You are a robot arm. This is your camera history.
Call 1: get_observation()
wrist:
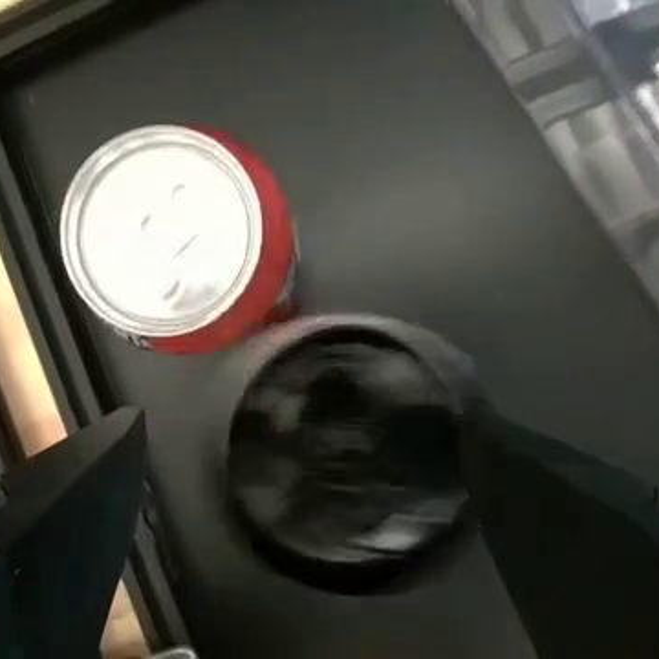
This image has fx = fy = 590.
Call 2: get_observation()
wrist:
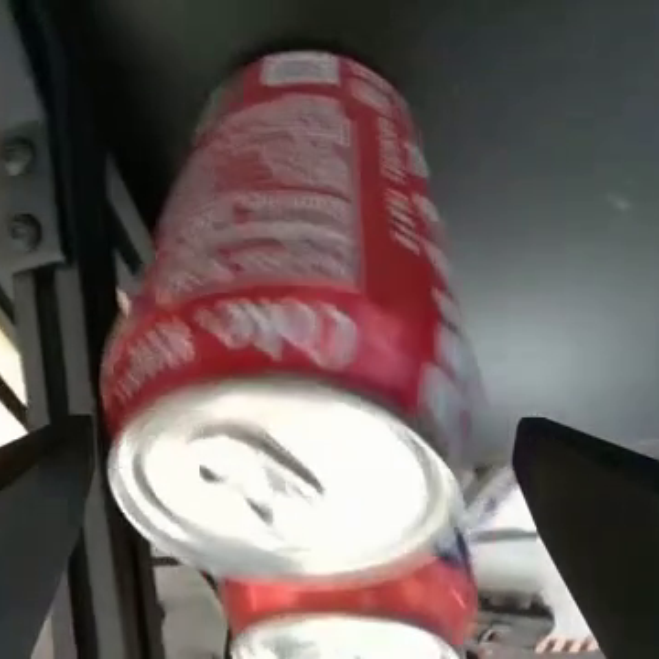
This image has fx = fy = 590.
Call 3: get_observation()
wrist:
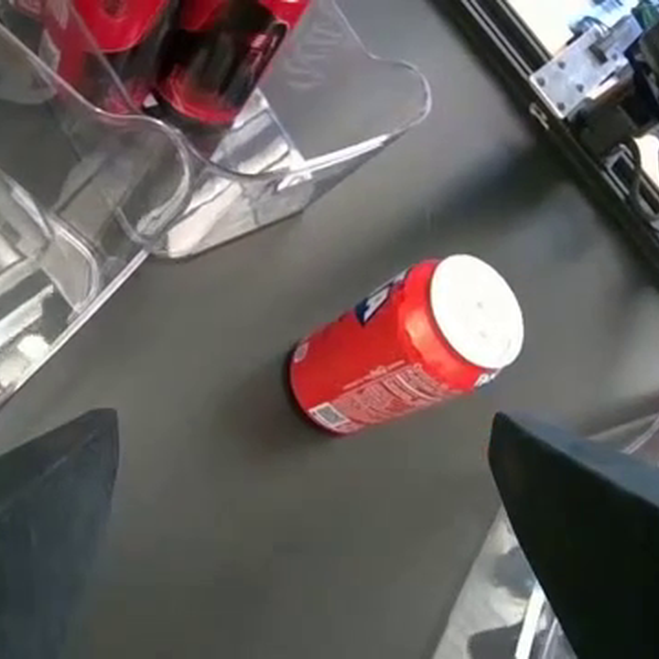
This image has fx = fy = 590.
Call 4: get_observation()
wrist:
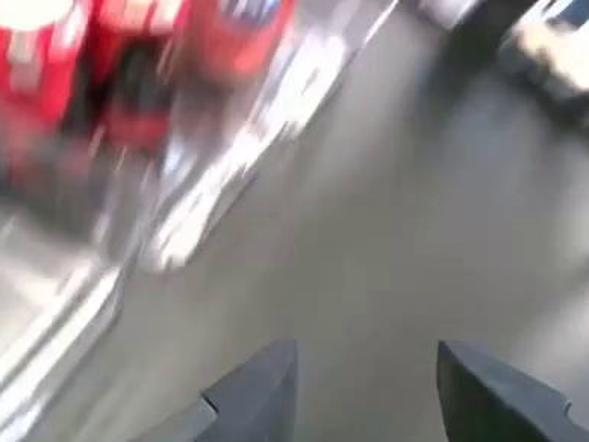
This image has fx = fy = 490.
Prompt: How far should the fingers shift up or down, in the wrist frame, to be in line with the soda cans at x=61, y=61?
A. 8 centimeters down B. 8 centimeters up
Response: B

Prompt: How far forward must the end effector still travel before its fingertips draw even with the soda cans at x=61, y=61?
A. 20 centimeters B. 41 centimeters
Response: A

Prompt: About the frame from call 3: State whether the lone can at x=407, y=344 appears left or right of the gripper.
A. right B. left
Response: A

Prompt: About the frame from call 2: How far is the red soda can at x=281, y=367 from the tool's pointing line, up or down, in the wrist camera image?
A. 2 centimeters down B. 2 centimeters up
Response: B

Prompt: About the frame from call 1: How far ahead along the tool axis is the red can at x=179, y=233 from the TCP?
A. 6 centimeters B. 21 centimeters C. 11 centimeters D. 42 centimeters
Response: A

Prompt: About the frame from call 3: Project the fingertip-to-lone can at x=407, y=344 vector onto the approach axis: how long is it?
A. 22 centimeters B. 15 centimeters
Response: B

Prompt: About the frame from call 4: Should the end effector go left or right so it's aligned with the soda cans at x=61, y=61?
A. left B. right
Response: A

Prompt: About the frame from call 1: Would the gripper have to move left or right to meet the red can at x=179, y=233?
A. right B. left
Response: B

